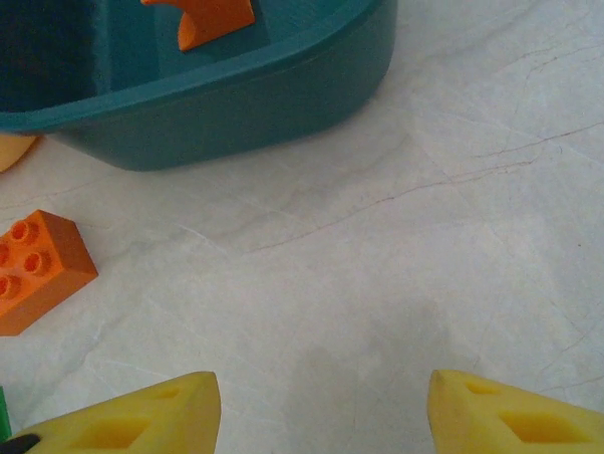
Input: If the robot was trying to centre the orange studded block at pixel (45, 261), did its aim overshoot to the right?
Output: yes
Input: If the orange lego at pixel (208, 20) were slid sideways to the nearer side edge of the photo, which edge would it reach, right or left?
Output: left
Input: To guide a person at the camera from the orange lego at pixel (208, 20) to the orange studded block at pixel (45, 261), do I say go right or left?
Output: left
